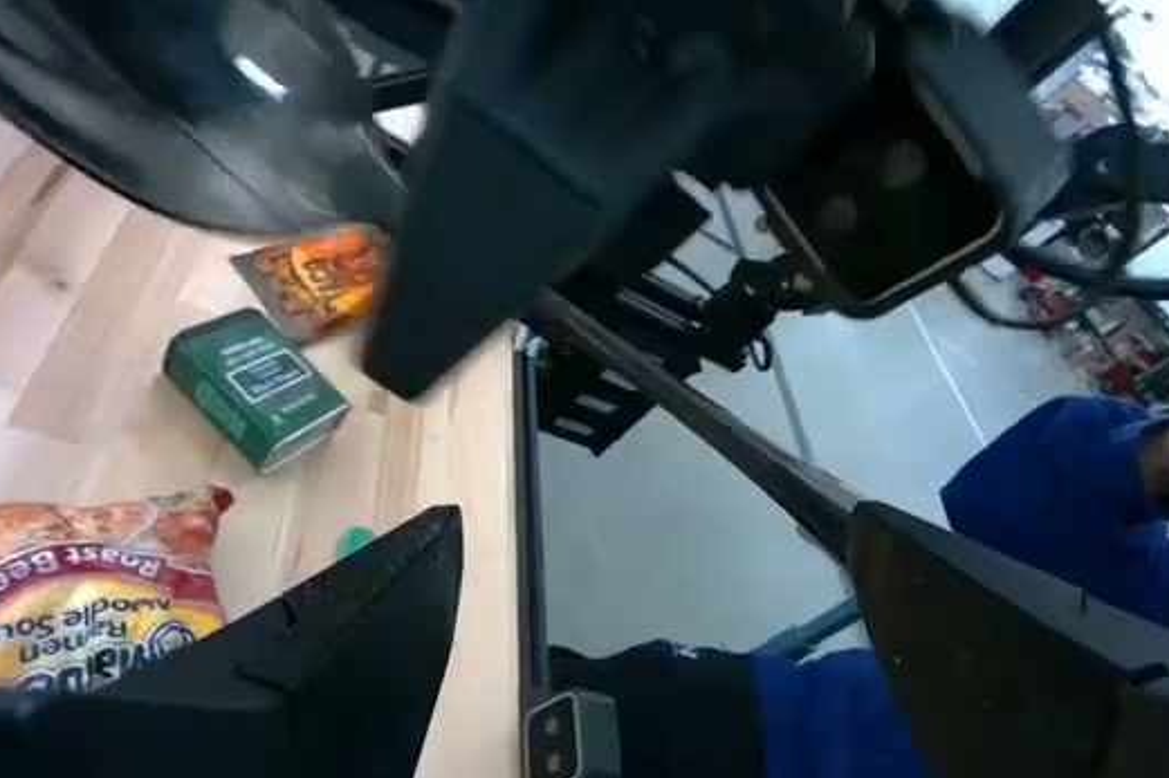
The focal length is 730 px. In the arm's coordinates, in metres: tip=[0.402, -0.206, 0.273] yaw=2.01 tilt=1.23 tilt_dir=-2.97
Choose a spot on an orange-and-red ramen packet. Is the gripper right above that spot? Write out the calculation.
Orange-and-red ramen packet: at (25, 590)
Where the gripper would land: below the image
Error right in the image ≈ -0.093 m
Error up in the image ≈ 0.077 m
Image right, in the arm's axes = (cos(yaw), sin(yaw)) = (cos(2.01), sin(2.01)) = (-0.425, 0.905)
Image up, in the arm's axes = (-sin(yaw), cos(yaw)) = (-0.905, -0.425)
Move = error right × image right + error up × image up = -0.093 × (-0.425, 0.905) + 0.077 × (-0.905, -0.425) = (-0.030, -0.117) m
New position = tip + move = (0.402, -0.206) + (-0.030, -0.117) = (0.372, -0.323) m
Length of the move = √((-0.030)² + (-0.117)²) = 0.121 m
Lined up (within 0.02 m)? 0.121 ≥ 0.02, so no
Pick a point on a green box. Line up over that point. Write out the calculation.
Green box: at (256, 389)
Where the gripper would land: below the image
Error right in the image ≈ -0.052 m
Error up in the image ≈ 0.218 m
Image right, in the arm's axes = (cos(yaw), sin(yaw)) = (cos(2.01), sin(2.01)) = (-0.425, 0.905)
Image up, in the arm's axes = (-sin(yaw), cos(yaw)) = (-0.905, -0.425)
Move = error right × image right + error up × image up = -0.052 × (-0.425, 0.905) + 0.218 × (-0.905, -0.425) = (-0.175, -0.140) m
New position = tip + move = (0.402, -0.206) + (-0.175, -0.140) = (0.227, -0.346) m
Length of the move = √((-0.175)² + (-0.140)²) = 0.224 m
Lined up already (within 0.02 m)? 0.224 ≥ 0.02, so no
